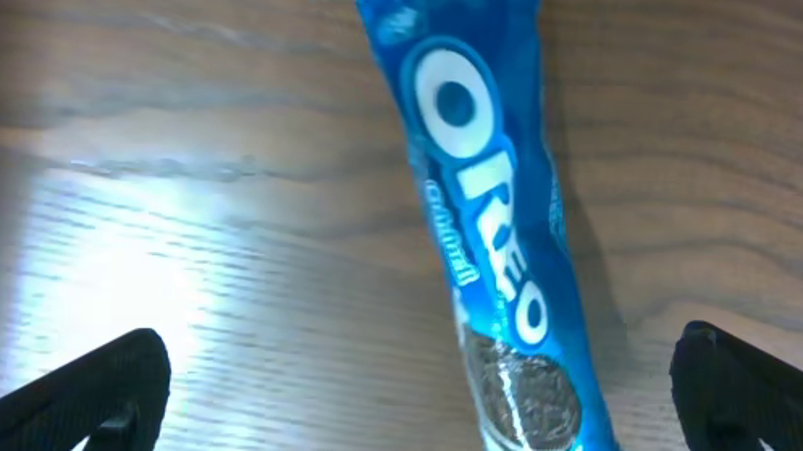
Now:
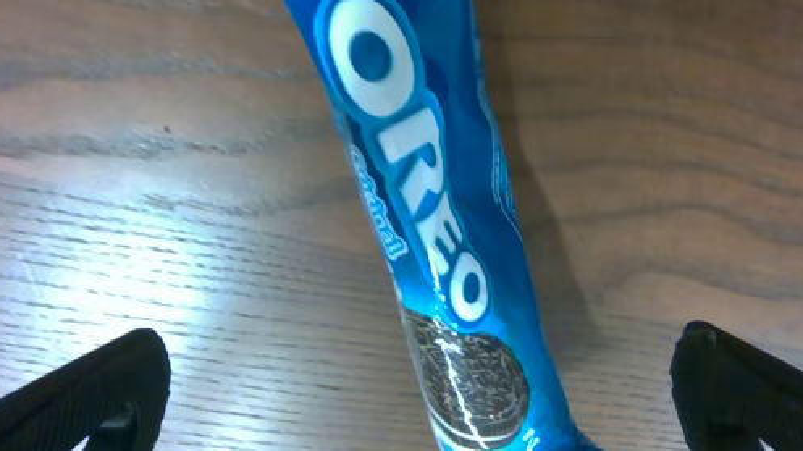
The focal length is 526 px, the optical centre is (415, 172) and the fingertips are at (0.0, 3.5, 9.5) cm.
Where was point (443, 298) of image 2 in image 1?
[509, 322]
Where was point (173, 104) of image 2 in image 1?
[255, 134]
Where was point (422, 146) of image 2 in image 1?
[498, 185]
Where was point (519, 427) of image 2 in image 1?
[570, 444]
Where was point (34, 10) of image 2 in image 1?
[137, 46]
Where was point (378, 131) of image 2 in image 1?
[458, 170]
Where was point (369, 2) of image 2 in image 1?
[455, 56]
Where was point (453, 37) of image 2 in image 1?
[527, 89]
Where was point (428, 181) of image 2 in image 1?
[502, 217]
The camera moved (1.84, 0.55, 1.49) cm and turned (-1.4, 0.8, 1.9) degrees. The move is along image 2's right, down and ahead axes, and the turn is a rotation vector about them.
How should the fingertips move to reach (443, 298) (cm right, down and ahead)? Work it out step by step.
In image 1: (509, 322)
Lens distortion: small
With the camera's turn undone = (509, 322) rotated by (1.4, -0.8, -1.9) degrees = (506, 305)
Parallax in x = 506 - 443 = 63 px
Pixels from centre = 506 - 415 = 91 px
Depth = (focal length · move right - pixels from centre · move ahead) / parallax = (526 · 1.84 - 91 · 1.49) / 63 = (967.84 - 135.59) / 63 = 832.25 / 63 = 13.2 cm
Right of the camera = (x - centre x) · depth / focal length = (443 - 415) · 13.2 / 526 = 0.7 cm
Down from the camera = (y - centre y) · depth / focal length = (298 - 172) · 13.2 / 526 = 3.2 cm
From the fingertips = (right, down, depth) - fingertips = (0.7, 3.2, 13.2) - (0.0, 3.5, 9.5) = (0.7, -0.3, 3.7) cm
Between the fingers? no
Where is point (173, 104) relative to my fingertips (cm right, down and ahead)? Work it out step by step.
In image 1: (255, 134)
Lens distortion: small
With the camera's turn undone = (255, 134) rotated by (1.4, -0.8, -1.9) degrees = (245, 126)
Parallax in x = 245 - 173 = 72 px
Pixels from centre = 245 - 415 = -170 px
Depth = (focal length · move right - pixels from centre · move ahead) / parallax = (526 · 1.84 - (-170) · 1.49) / 72 = (967.84 - (-253.3)) / 72 = 1221.14 / 72 = 17.0 cm
Right of the camera = (x - centre x) · depth / focal length = (173 - 415) · 17.0 / 526 = -7.8 cm
Down from the camera = (y - centre y) · depth / focal length = (104 - 172) · 17.0 / 526 = -2.2 cm
From the fingertips = (right, down, depth) - fingertips = (-7.8, -2.2, 17.0) - (0.0, 3.5, 9.5) = (-7.8, -5.7, 7.5) cm
Between the fingers? no
